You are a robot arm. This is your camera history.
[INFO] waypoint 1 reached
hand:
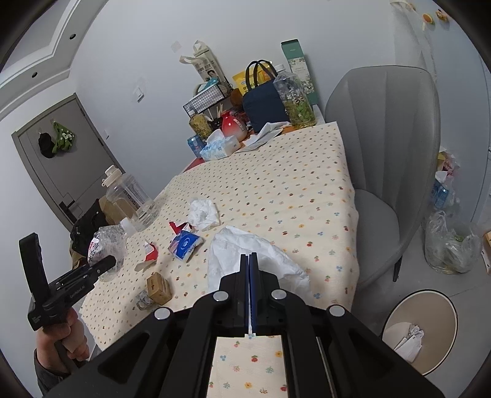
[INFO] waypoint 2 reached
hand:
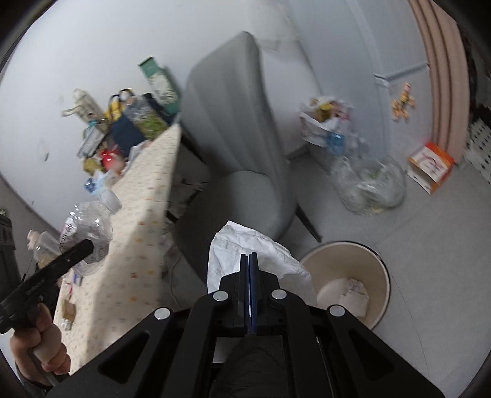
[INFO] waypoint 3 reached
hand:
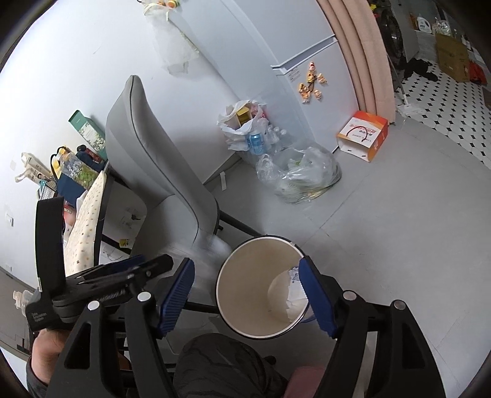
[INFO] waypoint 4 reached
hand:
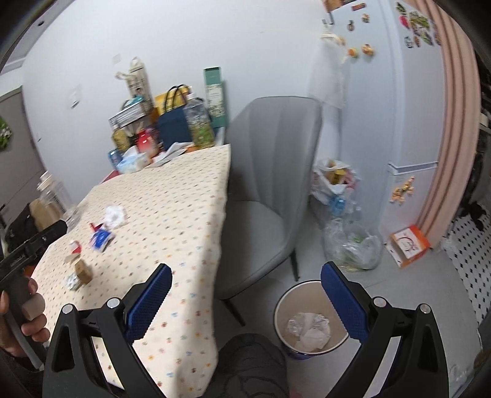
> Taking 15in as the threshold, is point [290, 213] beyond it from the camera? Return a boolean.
true
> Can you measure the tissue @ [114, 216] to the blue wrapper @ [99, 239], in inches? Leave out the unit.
3.3
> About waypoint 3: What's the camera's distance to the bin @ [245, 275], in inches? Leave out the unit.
20.4
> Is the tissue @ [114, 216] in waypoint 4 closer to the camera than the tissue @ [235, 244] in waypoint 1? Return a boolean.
false
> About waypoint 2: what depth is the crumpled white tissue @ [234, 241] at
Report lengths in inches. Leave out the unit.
6.2
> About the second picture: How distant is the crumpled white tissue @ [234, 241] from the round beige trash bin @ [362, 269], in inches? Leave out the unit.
17.8
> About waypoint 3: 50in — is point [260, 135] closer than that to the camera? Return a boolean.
true
